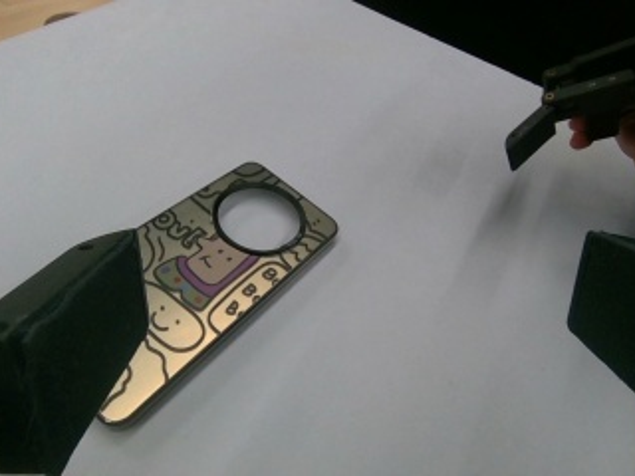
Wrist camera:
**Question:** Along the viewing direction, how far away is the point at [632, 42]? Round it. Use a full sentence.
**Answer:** From the viewpoint of this photo, the point at [632, 42] is 26 centimetres away.

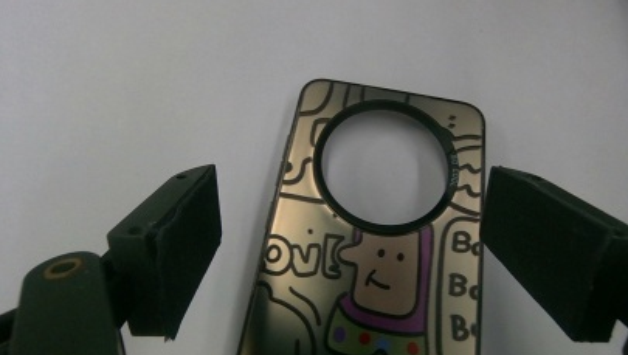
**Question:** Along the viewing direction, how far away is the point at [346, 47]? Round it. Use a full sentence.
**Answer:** From the viewpoint of this photo, the point at [346, 47] is 17 centimetres away.

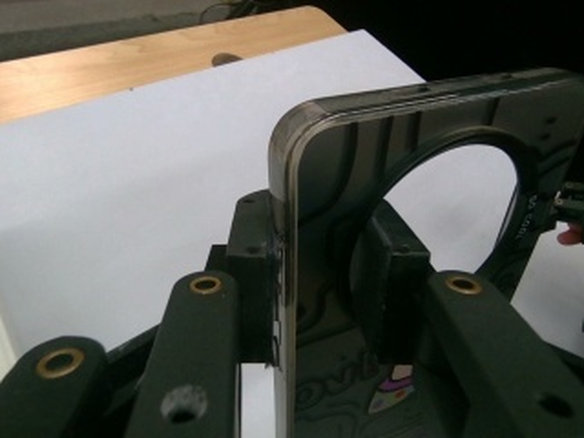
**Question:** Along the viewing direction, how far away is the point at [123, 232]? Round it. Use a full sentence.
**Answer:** From the viewpoint of this photo, the point at [123, 232] is 31 centimetres away.

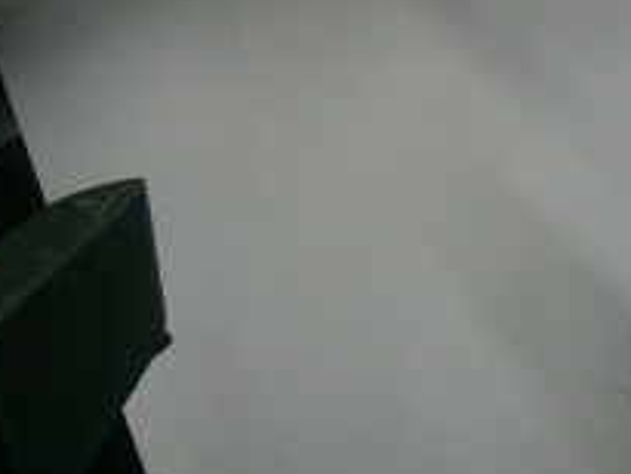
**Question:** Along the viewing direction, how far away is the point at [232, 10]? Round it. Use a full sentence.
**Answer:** From the viewpoint of this photo, the point at [232, 10] is 26 centimetres away.

